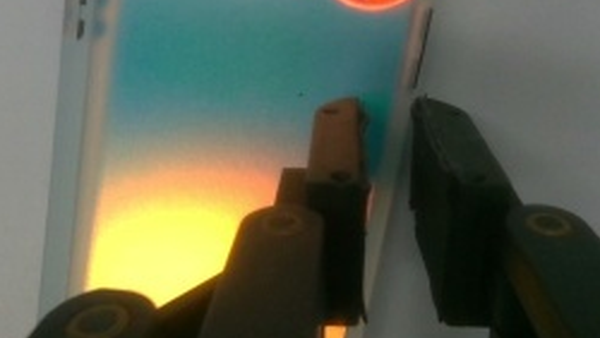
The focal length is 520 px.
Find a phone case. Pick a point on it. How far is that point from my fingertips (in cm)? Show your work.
Where the fingertips would meet: at (381, 133), depth ~ 11.2 cm
Phone case: at (229, 29), depth ~ 11.5 cm
Forward = object depth - fingertip depth = 11.5 - 11.2 = 0.3 cm
Right of the fingertips ~ -3.3 cm
Down from the fingertips ~ -2.3 cm
Total distance = sqrt(forward**2 + right**2 + down**2) = sqrt(0.3**2 + (-3.3)**2 + (-2.3)**2) = 4.0 cm
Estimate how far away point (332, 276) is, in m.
0.072
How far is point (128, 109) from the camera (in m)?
0.123
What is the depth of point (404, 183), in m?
0.097
